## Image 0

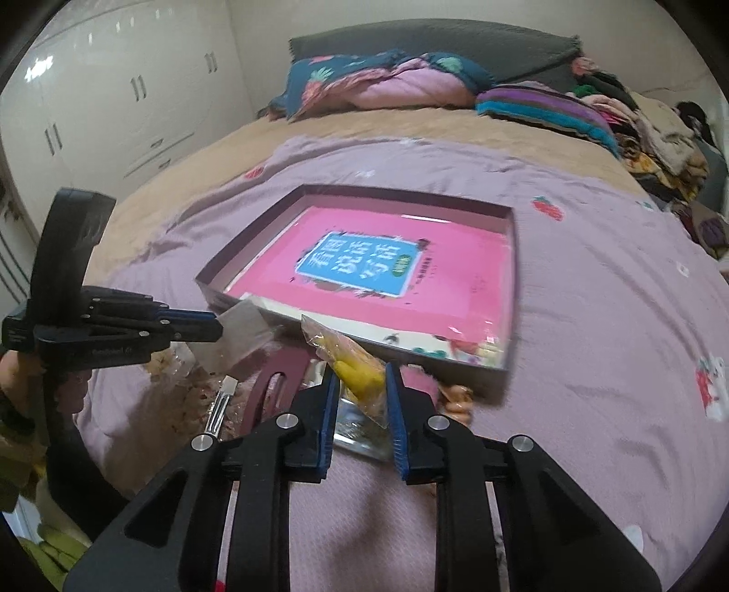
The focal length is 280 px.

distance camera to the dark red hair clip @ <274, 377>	18 centimeters
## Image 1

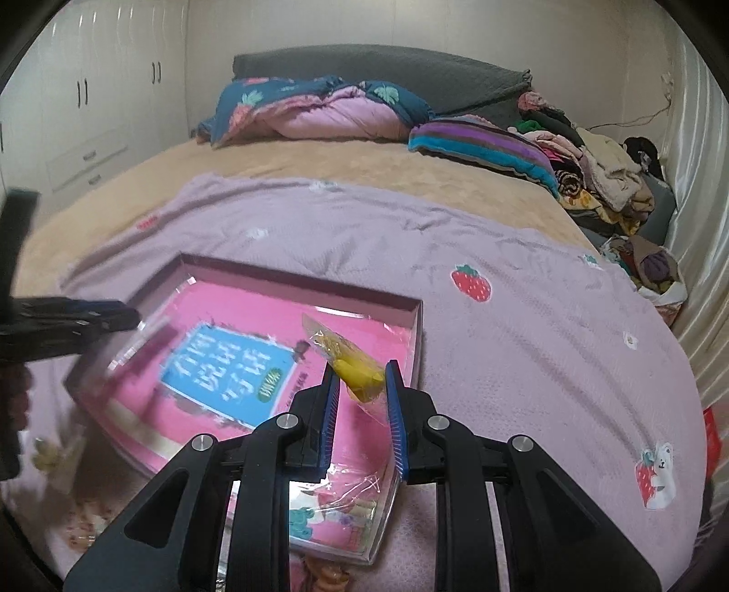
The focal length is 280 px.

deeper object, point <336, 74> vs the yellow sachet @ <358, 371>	Point <336, 74>
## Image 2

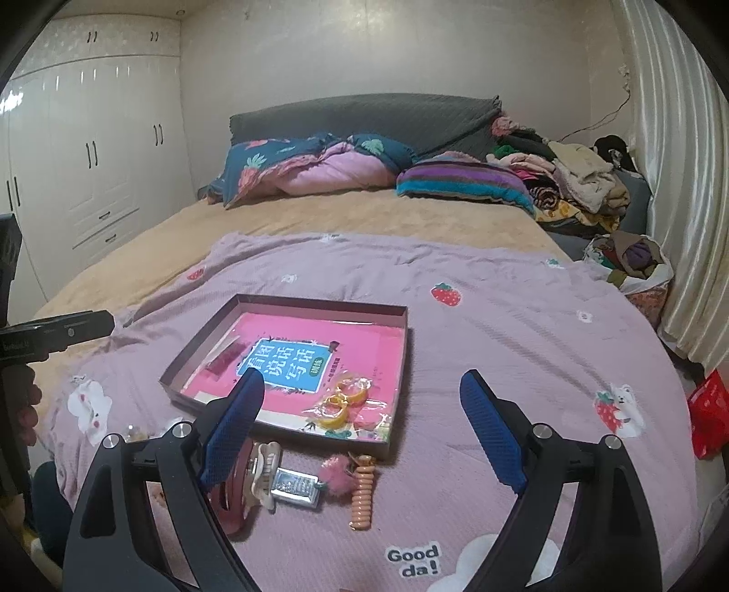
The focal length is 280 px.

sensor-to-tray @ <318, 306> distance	45 centimeters
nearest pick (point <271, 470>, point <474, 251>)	Point <271, 470>
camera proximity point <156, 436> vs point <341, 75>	Point <156, 436>
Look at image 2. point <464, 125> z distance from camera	162 centimeters
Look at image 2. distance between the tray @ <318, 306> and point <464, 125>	189 centimeters
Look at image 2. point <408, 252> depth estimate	66 centimeters
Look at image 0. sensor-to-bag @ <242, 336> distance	21 centimeters
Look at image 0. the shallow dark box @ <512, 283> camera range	22 centimeters
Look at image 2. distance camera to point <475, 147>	168 centimeters
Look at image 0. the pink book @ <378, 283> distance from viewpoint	28 centimeters
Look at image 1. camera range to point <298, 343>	26 centimeters
